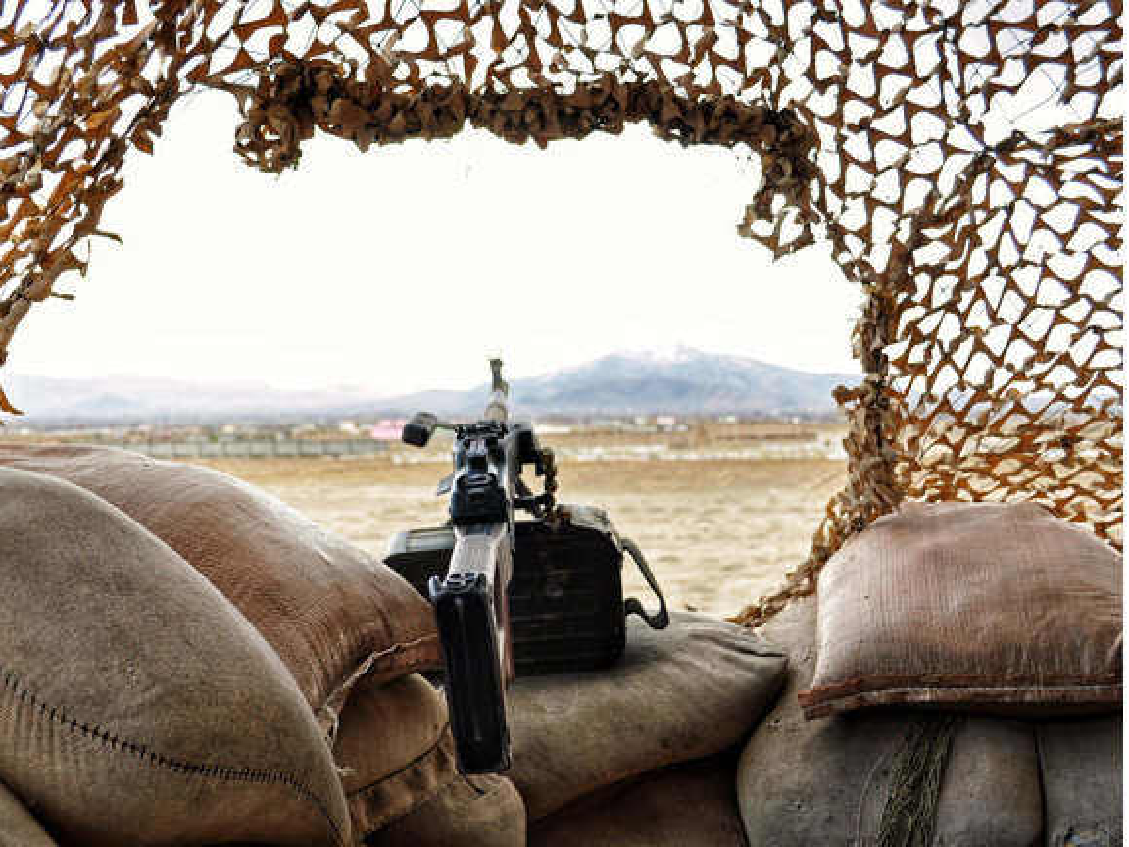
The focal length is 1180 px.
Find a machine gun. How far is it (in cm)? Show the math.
Location: (485, 567)
Endpoints: (473, 771), (492, 359)
Apparent size = sqrt((492 - 473)**2 + (771 - 359)**2) = 412 px
Real size ~ 34.1 cm
Depth = focal length * real size / apparent size = 1180 * 34.1 / 412 = 97.7 cm
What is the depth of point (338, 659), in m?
1.136
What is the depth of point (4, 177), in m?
1.258
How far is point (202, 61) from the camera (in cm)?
142.5
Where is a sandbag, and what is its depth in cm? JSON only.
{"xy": [257, 563], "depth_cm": 116.4}
